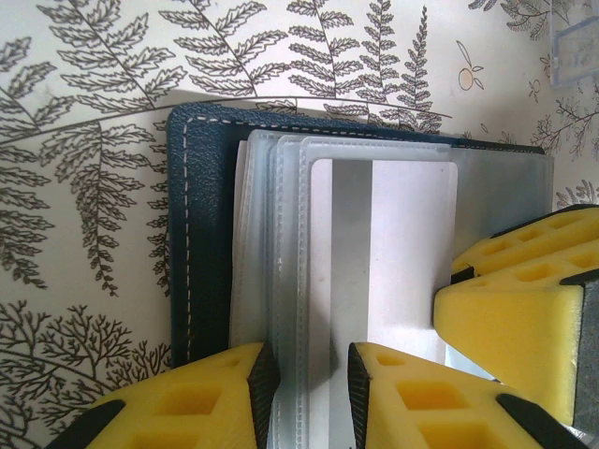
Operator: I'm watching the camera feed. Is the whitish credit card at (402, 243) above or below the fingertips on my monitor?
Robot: above
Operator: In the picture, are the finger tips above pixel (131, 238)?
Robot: no
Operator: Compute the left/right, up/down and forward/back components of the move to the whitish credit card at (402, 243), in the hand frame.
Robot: right by 27 mm, up by 21 mm and forward by 23 mm
